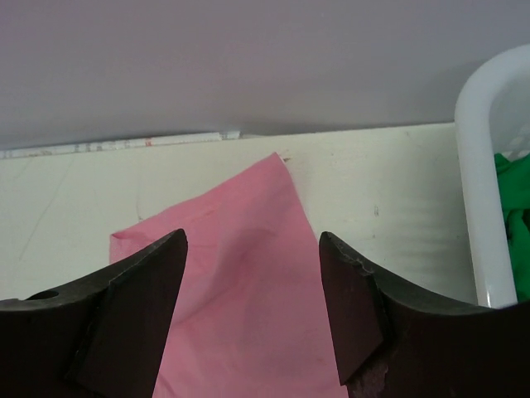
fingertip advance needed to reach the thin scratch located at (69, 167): 13.5cm
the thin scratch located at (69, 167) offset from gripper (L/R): left: 17.9cm
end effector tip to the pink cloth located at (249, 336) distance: 12.0cm
